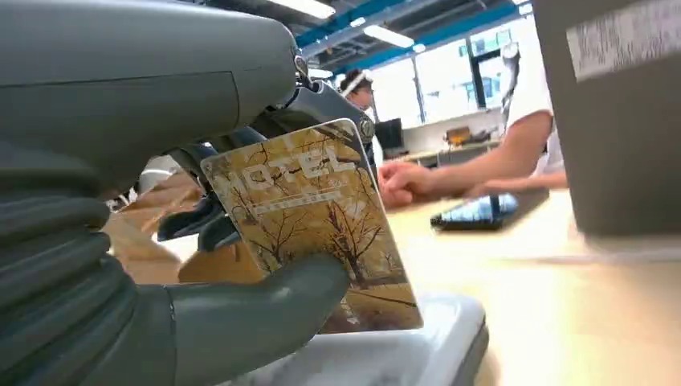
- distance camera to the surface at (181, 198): 26 cm
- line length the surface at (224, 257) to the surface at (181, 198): 12 cm
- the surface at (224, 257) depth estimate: 16 cm
